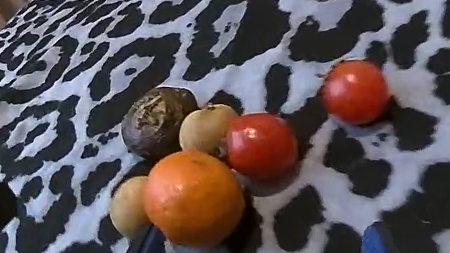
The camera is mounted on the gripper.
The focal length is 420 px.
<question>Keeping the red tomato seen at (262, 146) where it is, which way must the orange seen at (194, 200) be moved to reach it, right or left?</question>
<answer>Right</answer>
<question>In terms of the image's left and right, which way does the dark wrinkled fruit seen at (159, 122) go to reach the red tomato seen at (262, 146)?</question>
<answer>Right</answer>
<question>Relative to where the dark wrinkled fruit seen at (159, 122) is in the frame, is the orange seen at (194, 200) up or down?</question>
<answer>Down</answer>
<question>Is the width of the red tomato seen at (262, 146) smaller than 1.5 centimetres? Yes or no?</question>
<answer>No</answer>
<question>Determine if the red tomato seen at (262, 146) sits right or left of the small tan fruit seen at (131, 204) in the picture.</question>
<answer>Right</answer>
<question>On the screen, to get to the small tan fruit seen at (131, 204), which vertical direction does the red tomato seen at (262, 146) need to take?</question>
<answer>Down</answer>
